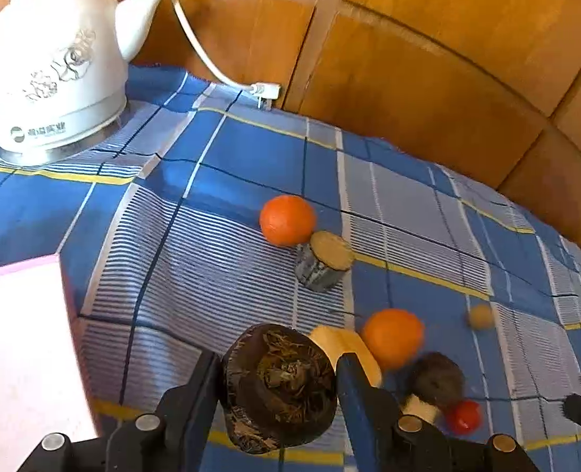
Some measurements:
Distance from camera: which is greater, pixel (151, 465) or pixel (167, 127)? Answer: pixel (167, 127)
depth check: pixel (548, 209) vs pixel (346, 196), which is farther Answer: pixel (548, 209)
How far do you reckon pixel (438, 145) is from pixel (97, 431), in metres? Answer: 0.505 metres
How far off is pixel (346, 196) from pixel (271, 407), in metres? Answer: 0.240 metres
Between pixel (97, 431) and pixel (438, 145), which is nearer the lens? Answer: pixel (97, 431)
Straight-line distance, pixel (167, 127) to pixel (548, 209), in metres? Answer: 0.663 metres
Estimate how far from the lens pixel (271, 407) is. Use metres. Answer: 0.095 metres
